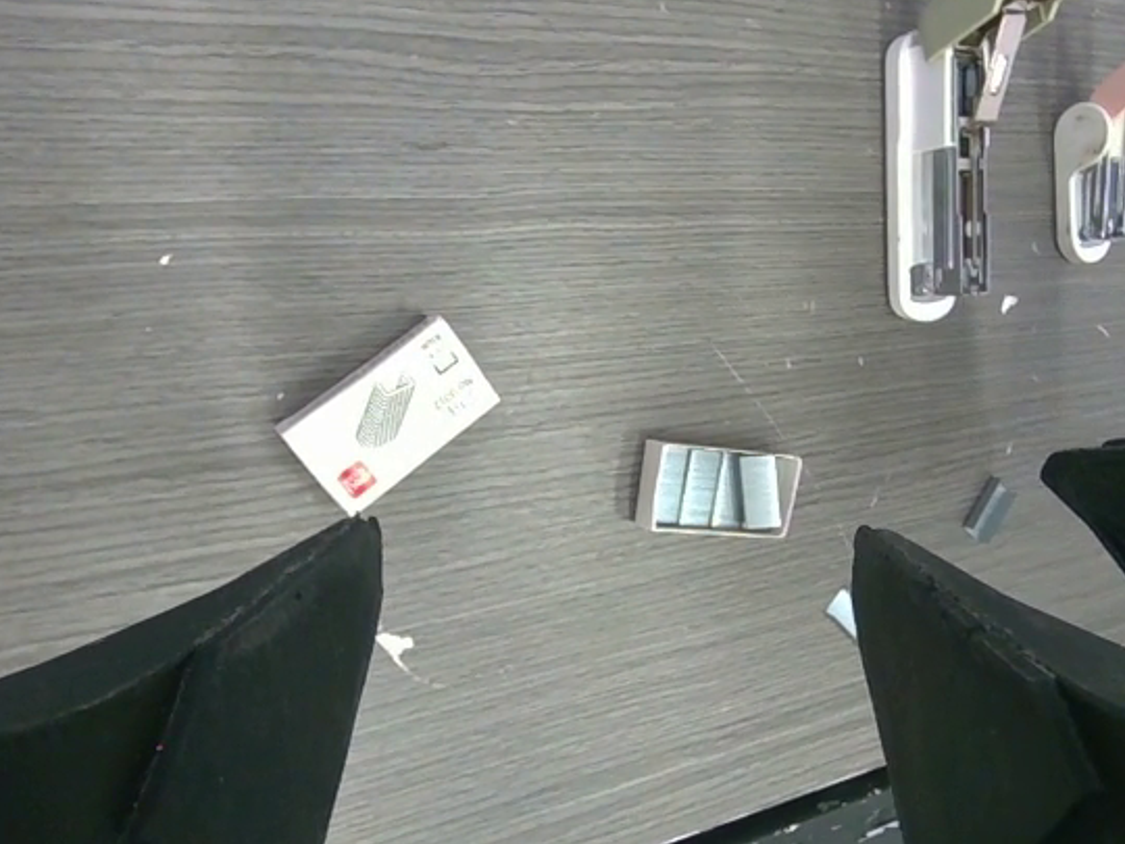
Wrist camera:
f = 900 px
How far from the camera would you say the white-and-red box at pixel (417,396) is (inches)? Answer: About 9.8 inches
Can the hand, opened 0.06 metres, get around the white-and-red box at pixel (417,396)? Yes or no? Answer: Yes
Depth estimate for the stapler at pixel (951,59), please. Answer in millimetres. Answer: About 308 millimetres
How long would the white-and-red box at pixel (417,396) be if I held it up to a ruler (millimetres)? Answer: About 53 millimetres
